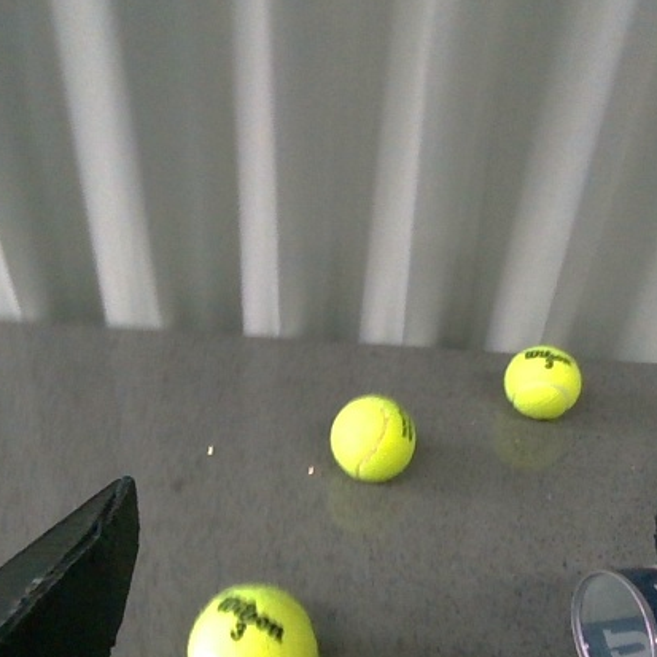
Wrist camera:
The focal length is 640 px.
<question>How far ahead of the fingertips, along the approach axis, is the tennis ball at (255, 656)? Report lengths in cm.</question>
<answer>About 12.3cm.</answer>
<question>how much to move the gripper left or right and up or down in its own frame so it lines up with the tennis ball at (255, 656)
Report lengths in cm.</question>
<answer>Left: 4.7cm, down: 20.8cm.</answer>
